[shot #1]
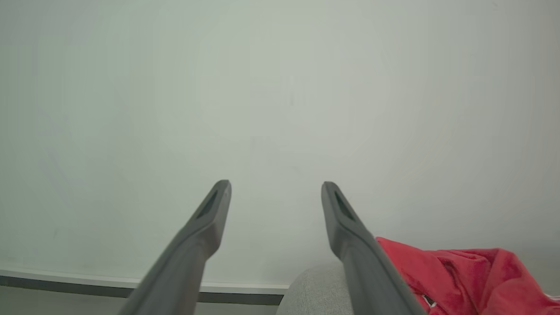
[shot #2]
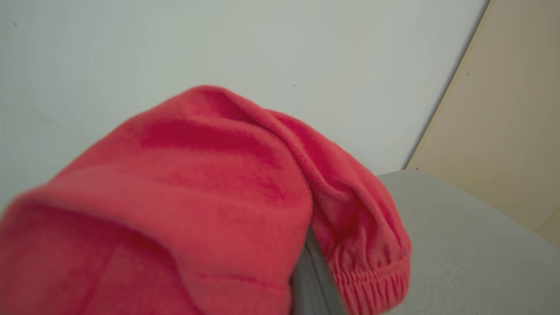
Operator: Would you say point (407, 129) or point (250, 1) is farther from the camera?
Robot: Point (407, 129), it's more distant.
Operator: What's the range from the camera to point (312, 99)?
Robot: Looks like 67 centimetres.
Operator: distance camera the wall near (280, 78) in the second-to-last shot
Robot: 54 centimetres, roughly.
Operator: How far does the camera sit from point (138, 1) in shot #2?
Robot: Roughly 40 centimetres.
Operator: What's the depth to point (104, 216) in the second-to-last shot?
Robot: Estimated at 60 centimetres.
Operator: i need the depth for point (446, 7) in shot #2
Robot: Point (446, 7) in shot #2 sits about 74 centimetres away.
